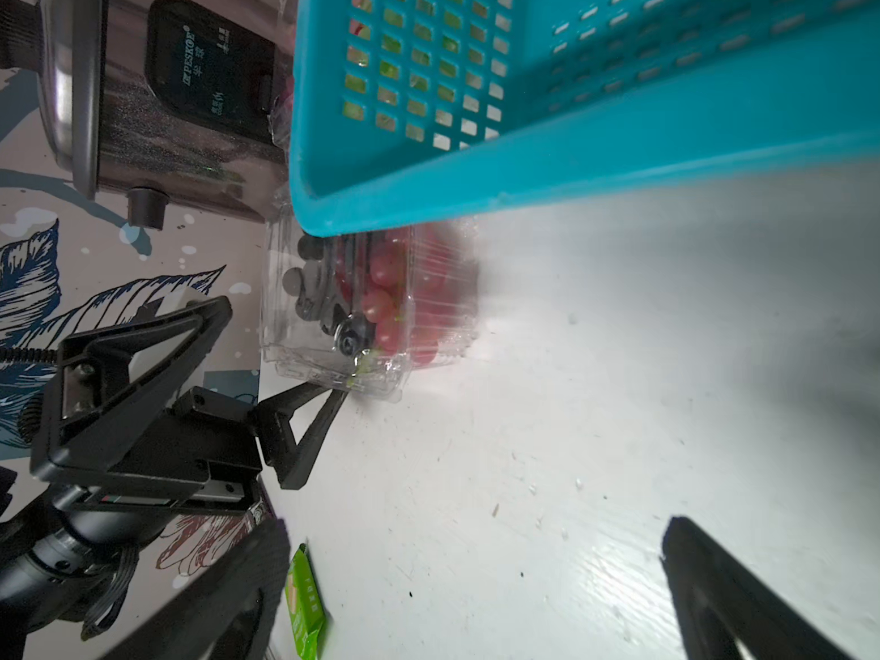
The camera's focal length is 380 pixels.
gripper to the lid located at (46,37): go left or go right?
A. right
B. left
B
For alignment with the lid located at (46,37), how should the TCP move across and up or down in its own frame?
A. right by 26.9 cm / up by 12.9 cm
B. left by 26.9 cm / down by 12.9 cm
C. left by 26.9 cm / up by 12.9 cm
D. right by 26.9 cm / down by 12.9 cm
C
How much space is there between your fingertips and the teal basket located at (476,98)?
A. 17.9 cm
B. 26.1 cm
A
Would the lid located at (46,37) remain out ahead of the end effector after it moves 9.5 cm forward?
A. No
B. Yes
B
